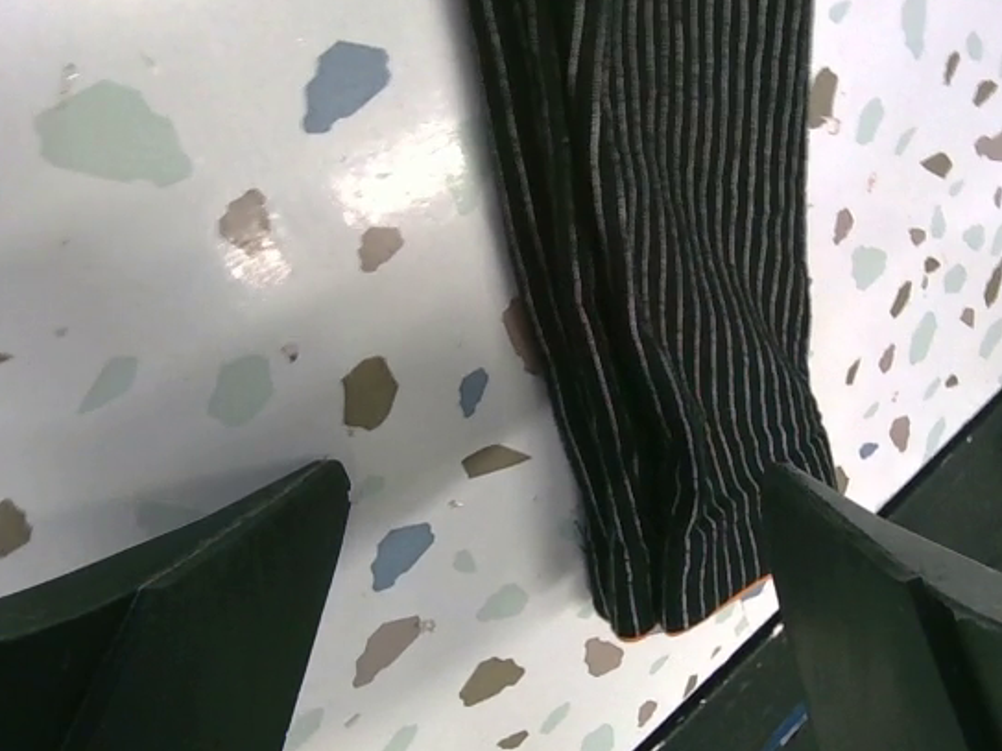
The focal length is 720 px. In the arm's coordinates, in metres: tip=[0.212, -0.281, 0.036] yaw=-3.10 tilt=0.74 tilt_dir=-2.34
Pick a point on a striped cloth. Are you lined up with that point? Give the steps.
Striped cloth: pixel (643, 34)
Spot straight below the gripper: (488, 425)
Offset right in the image ≈ 0.035 m
Offset up in the image ≈ 0.086 m
Image right, in the arm's axes = (cos(yaw), sin(yaw)) = (cos(-3.10), sin(-3.10)) = (-0.999, -0.042)
Image up, in the arm's axes = (-sin(yaw), cos(yaw)) = (0.042, -0.999)
Move = offset right × image right + offset up × image up = 0.035 × (-0.999, -0.042) + 0.086 × (0.042, -0.999) = (-0.031, -0.087) m
Goal = tip + move = (0.212, -0.281) + (-0.031, -0.087) = (0.181, -0.368) m
Length of the move = √((-0.031)² + (-0.087)²) = 0.092 m
Lined up (within 0.02 m)? 0.092 ≥ 0.02, so no
